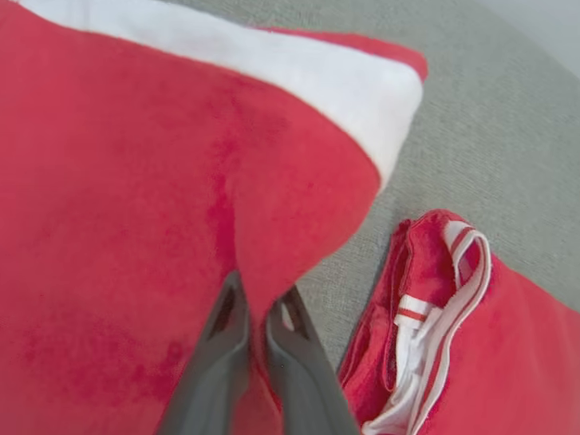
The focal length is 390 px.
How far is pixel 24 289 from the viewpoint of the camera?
0.145 metres

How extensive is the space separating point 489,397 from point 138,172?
21.8 cm

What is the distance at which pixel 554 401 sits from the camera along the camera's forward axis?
22.7 cm

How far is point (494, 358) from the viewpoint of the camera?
0.700 ft

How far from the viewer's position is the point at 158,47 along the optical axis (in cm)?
17.7

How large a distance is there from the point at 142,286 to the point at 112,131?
6.7cm

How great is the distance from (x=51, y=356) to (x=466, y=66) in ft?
0.986

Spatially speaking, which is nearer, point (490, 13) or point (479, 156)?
point (479, 156)

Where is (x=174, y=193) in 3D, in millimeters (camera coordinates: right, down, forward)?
(-50, -10, 167)

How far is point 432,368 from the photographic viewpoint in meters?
0.192

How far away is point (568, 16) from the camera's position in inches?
17.32

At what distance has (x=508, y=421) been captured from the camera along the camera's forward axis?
0.213 m

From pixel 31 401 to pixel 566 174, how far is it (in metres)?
0.376

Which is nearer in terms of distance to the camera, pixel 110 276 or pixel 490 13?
pixel 110 276

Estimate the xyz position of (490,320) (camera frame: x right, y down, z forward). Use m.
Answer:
(0.111, 0.057, 0.215)

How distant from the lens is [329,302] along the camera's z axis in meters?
0.213

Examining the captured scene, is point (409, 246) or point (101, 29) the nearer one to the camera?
point (101, 29)

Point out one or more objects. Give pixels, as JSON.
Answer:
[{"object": "white band", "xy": [229, 47]}]
